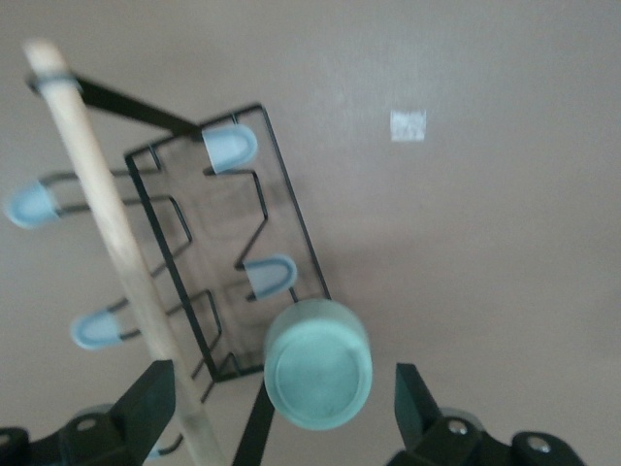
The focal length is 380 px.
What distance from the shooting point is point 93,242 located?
356mm

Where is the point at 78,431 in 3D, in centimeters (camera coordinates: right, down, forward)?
(-6.4, 5.4, 10.2)

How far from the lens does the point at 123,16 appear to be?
0.323 meters

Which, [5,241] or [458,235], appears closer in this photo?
[458,235]

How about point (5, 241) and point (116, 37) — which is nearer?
point (116, 37)

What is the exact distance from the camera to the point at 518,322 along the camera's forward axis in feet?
1.120

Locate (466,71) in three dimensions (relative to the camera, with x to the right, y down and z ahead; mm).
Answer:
(128, -137, 313)

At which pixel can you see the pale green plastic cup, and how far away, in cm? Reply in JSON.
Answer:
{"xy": [319, 363], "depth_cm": 20.2}

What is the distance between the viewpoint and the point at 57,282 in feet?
1.195

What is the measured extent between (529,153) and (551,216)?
0.059m

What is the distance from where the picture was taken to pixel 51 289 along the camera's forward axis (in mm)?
366

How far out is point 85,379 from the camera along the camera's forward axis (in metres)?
0.378

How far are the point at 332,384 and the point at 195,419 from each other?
7.1 cm

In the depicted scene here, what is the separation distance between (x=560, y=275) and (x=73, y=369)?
47.7 cm

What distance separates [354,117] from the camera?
1.063ft

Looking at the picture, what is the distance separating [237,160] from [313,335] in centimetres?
10.0

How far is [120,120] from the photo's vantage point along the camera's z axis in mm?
336

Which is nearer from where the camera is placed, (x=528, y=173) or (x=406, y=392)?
(x=406, y=392)
